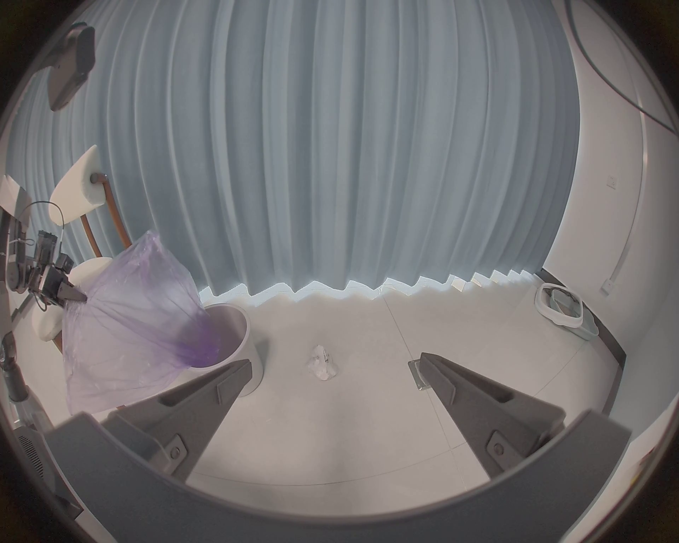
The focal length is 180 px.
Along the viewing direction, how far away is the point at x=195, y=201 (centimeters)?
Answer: 57.9cm
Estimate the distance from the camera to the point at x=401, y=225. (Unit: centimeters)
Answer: 79.5cm
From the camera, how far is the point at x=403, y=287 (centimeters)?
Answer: 97.2cm
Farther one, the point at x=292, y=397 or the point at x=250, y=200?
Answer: the point at x=250, y=200
